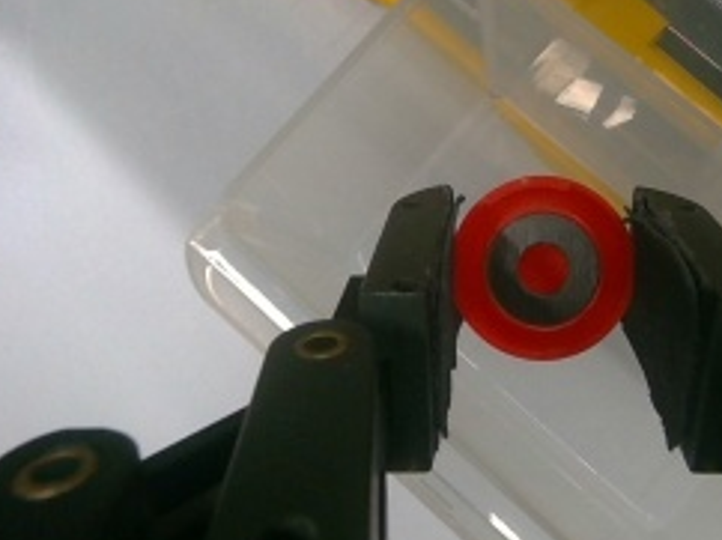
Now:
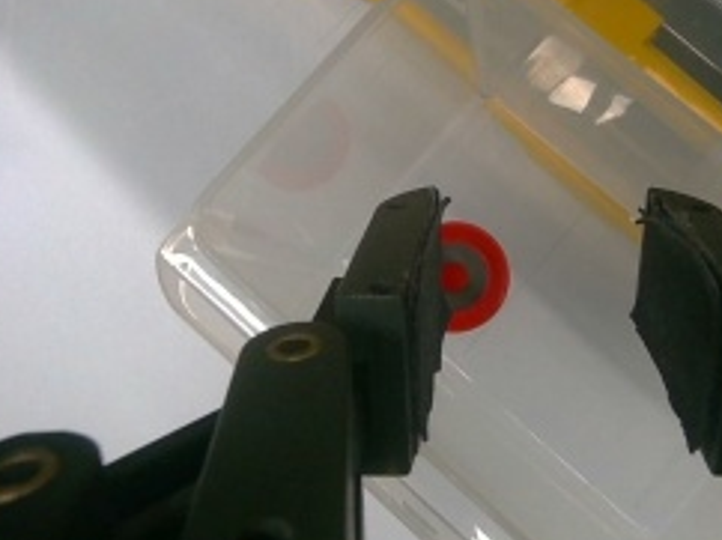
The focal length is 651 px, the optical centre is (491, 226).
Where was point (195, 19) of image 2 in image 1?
[210, 23]
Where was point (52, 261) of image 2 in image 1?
[71, 260]
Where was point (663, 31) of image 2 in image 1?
[669, 33]
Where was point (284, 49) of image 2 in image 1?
[297, 52]
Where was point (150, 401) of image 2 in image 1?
[167, 397]
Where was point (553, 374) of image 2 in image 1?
[561, 370]
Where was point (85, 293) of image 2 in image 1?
[103, 292]
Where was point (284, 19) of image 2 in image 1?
[297, 23]
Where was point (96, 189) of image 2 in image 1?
[114, 190]
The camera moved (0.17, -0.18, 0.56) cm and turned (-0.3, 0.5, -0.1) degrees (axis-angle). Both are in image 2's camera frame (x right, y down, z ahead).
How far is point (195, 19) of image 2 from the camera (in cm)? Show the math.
Match in image 1: (210, 23)
Lens distortion: small
With the camera's turn undone = (210, 23) rotated by (0.3, -0.5, 0.1) degrees = (203, 18)
Shift in x = 203 - 195 = 8 px, too small to triangulate
Depth: about 31.6 cm
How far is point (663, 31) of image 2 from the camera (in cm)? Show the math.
Match in image 1: (669, 33)
Lens distortion: small
With the camera's turn undone = (669, 33) rotated by (0.3, -0.5, 0.1) degrees = (664, 30)
Shift in x = 664 - 663 = 1 px, too small to triangulate
Depth: about 19.0 cm
